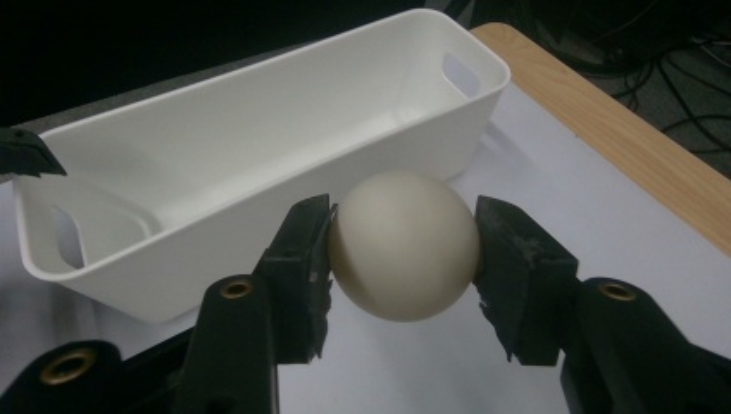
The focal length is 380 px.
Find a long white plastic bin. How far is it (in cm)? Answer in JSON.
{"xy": [192, 164], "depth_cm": 26.8}
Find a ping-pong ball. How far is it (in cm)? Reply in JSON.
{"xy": [402, 237], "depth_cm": 9.0}
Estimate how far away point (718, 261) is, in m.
0.272
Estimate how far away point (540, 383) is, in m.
0.227
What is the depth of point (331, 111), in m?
0.302
